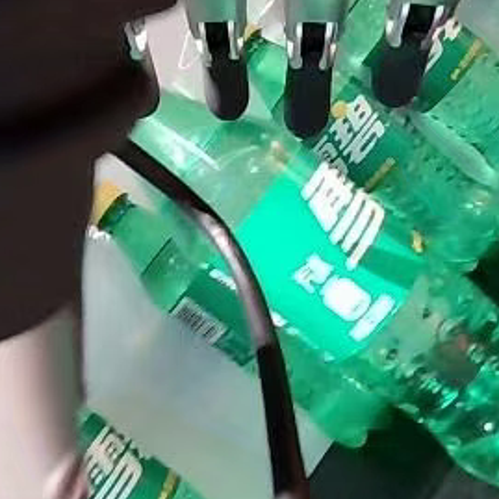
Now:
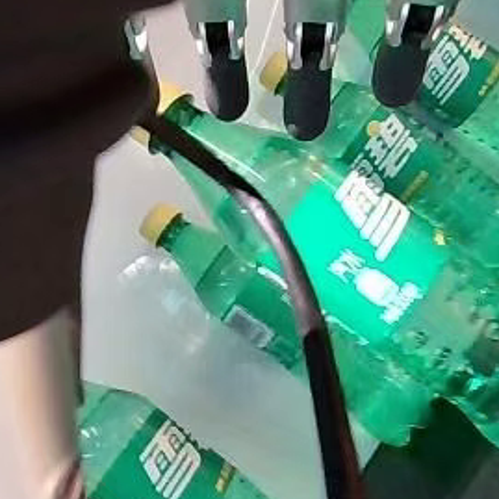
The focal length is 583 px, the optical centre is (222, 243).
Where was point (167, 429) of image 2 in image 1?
[105, 438]
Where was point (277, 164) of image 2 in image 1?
[234, 150]
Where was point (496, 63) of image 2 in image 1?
[470, 46]
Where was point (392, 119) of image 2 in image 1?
[359, 100]
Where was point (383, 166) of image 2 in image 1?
[348, 150]
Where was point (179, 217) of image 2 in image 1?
[123, 198]
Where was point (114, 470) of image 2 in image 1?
hidden
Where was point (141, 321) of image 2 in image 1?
hidden
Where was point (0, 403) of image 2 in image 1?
on the gripper
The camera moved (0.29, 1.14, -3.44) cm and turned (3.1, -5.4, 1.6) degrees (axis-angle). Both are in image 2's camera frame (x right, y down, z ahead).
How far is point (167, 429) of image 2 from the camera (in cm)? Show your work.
In image 1: (105, 438)
Lens distortion: small
Without the rotation = (105, 438) rotated by (-3.1, 5.4, -1.6) degrees = (165, 473)
Disparity in y = 473 − 429 = 44 px
Pixels from centre = 473 − 243 = 230 px
Depth = (focal length × move down − pixels from centre × move ahead) ÷ disparity = (583 × 1.14 − 230 × (-3.44)) ÷ 44 = (664.62 − (-791.2)) ÷ 44 = 1455.82 ÷ 44 = 33.1 cm
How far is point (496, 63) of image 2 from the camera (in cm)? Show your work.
In image 1: (470, 46)
Lens distortion: small
Without the rotation = (470, 46) rotated by (-3.1, 5.4, -1.6) degrees = (527, 65)
Disparity in x = 527 − 496 = 31 px
Pixels from centre = 527 − 222 = 305 px
Depth = (focal length × move right − pixels from centre × move ahead) ÷ disparity = (583 × 0.29 − 305 × (-3.44)) ÷ 31 = (169.07 − (-1049.2)) ÷ 31 = 1218.27 ÷ 31 = 39.3 cm
